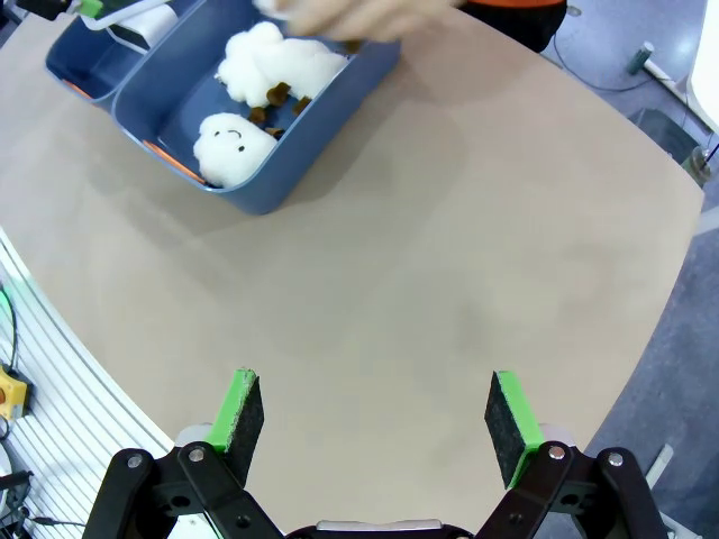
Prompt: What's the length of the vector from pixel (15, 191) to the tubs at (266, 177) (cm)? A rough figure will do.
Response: 45 cm

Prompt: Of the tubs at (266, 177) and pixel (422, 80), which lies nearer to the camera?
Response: the tubs at (266, 177)

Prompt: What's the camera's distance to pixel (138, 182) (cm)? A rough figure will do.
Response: 42 cm

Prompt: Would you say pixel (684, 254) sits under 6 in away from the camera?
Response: no

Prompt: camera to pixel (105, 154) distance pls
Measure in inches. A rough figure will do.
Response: 17 in

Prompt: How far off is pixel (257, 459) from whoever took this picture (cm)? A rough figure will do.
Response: 37 cm

